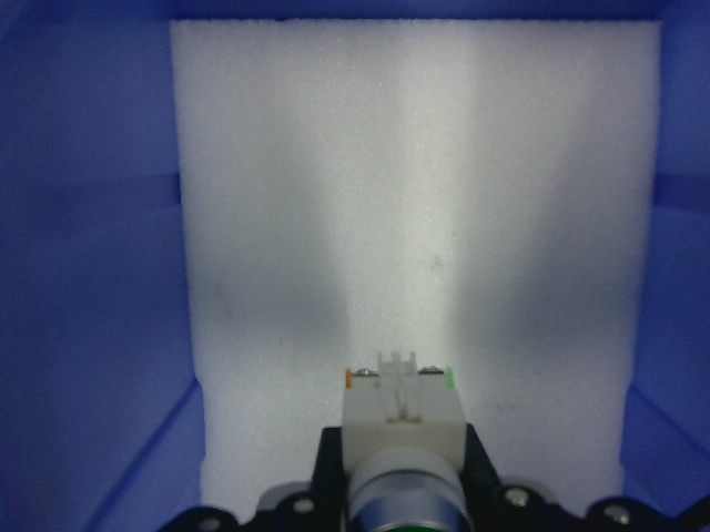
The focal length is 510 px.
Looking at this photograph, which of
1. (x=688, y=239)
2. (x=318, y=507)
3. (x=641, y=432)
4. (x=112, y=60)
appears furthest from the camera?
(x=641, y=432)

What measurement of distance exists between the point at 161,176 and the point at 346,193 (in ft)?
0.240

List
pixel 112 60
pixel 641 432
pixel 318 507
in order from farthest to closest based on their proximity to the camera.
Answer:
pixel 641 432
pixel 112 60
pixel 318 507

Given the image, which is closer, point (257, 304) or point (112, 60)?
point (112, 60)

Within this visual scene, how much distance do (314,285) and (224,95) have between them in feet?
0.283

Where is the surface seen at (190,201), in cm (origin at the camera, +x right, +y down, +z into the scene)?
(-7.2, -2.7, 21.7)

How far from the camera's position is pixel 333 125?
20.9 cm

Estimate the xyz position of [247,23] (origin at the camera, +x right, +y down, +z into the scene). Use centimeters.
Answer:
(-4.4, -9.6, 20.3)

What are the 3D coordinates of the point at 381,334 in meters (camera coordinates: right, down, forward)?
(0.009, 0.030, 0.226)

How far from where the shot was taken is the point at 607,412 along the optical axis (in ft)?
0.778

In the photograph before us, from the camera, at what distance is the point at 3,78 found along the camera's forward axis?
118 millimetres

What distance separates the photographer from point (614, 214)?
0.714ft

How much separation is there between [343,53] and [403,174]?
0.175 feet

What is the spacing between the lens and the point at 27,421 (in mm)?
128

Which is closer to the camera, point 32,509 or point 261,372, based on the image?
point 32,509

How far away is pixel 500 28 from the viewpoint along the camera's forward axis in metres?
0.204

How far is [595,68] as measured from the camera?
206 mm

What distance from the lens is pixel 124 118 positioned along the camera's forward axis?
0.562ft

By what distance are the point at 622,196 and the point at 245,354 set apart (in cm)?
17.7

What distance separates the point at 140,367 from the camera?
184 millimetres

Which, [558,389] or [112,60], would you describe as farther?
[558,389]

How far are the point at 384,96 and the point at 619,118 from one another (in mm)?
97

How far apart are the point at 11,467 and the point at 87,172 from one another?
0.081 meters
